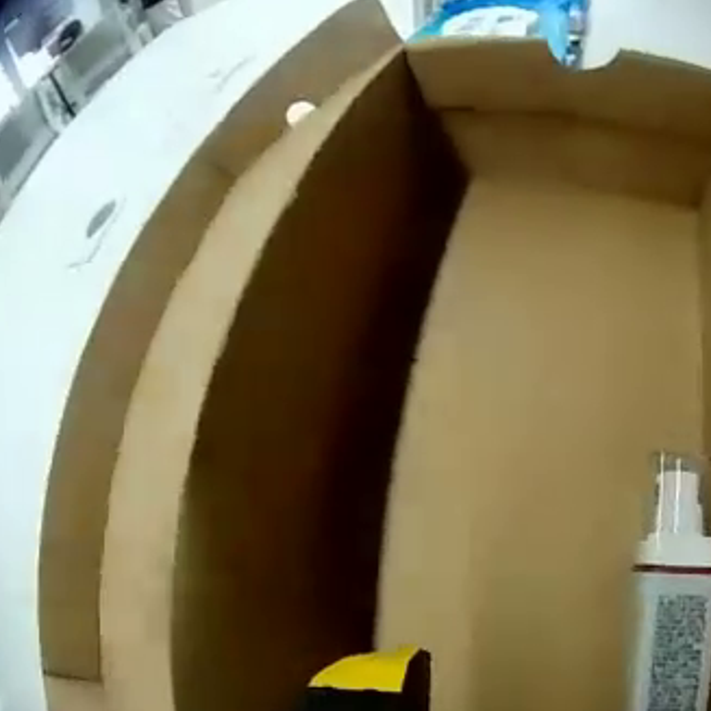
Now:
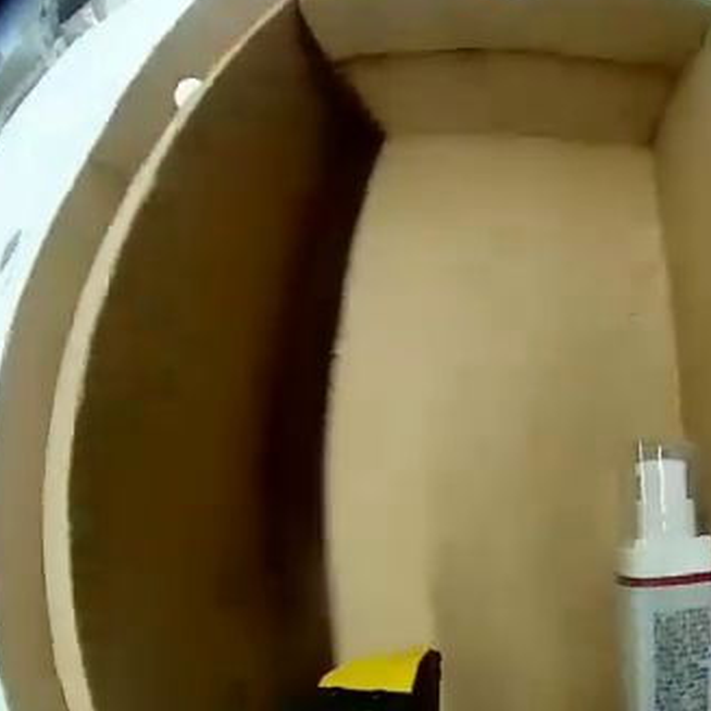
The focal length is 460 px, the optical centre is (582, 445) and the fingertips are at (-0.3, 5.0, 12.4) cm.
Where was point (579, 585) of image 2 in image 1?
[599, 573]
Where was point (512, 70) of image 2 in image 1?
[581, 131]
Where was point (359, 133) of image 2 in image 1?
[450, 173]
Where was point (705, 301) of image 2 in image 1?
out of view
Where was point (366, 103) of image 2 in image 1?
[456, 143]
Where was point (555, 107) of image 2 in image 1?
[616, 167]
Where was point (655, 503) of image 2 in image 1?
[670, 506]
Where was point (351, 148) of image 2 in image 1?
[440, 185]
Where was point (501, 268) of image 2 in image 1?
[564, 304]
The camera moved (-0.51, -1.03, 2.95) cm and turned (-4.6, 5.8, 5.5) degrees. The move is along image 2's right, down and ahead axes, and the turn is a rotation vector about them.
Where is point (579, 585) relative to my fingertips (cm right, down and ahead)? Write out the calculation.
Same point in image 1: (599, 573)
Lens distortion: small
With the camera's turn undone = (599, 573) rotated by (4.6, -5.8, -5.5) degrees = (563, 534)
Disparity in y = 534 - 585 = -51 px
Pixels from centre = 534 - 445 = 89 px
Depth = (focal length * move down - pixels from centre * move ahead) / disparity = (460 * (-1.03) - 89 * 2.95) / (-51) = (-473.8 - 262.55) / (-51) = -736.35 / (-51) = 14.4 cm
Right of the camera: about -0.1 cm
Down from the camera: about 4.6 cm
Offset = (right, down, depth) - fingertips = (-0.1, 4.6, 14.4) - (-0.3, 5.0, 12.4) = (0.2, -0.4, 2.0) cm
Would closing now pinch that exact spot? no
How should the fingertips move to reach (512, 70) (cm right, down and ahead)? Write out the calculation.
Same point in image 1: (581, 131)
Lens distortion: too large to triangulate
Depth: about 13.3 cm
Right of the camera: about -2.7 cm
Down from the camera: about -14.6 cm
Offset = (right, down, depth) - fingertips = (-2.7, -14.6, 13.3) - (-0.3, 5.0, 12.4) = (-2.4, -19.6, 0.9) cm
Would closing now pinch that exact spot? no
